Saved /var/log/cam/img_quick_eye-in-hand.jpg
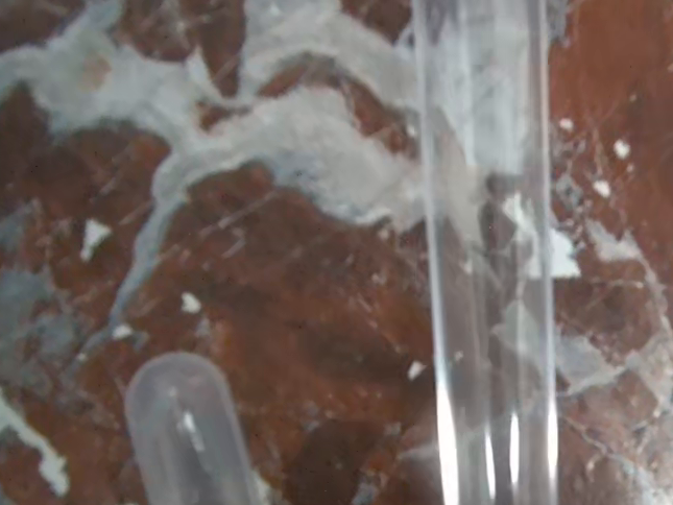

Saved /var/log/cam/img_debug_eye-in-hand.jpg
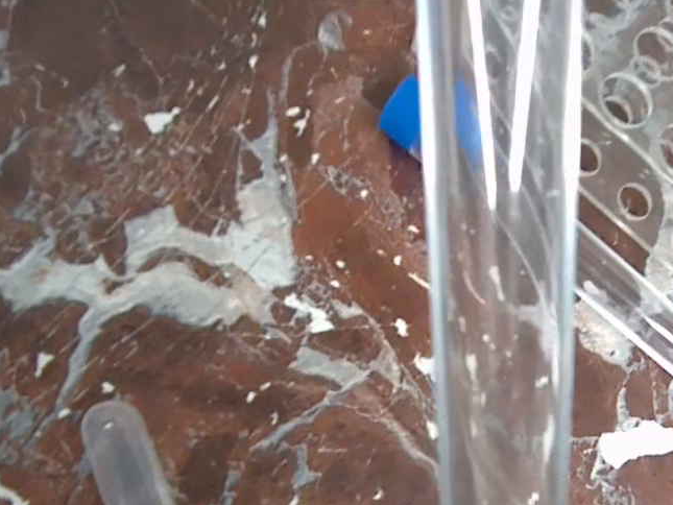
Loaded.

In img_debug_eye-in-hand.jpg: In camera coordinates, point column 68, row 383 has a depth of 17.1 centimetres.
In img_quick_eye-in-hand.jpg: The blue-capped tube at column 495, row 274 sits 9.1 centimetres from the camera.
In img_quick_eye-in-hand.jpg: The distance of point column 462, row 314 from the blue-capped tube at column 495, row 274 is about 0.6 centimetres.
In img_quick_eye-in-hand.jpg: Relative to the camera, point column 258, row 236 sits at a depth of 9.6 centimetres.
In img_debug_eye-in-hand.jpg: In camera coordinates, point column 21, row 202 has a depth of 18.5 centimetres.
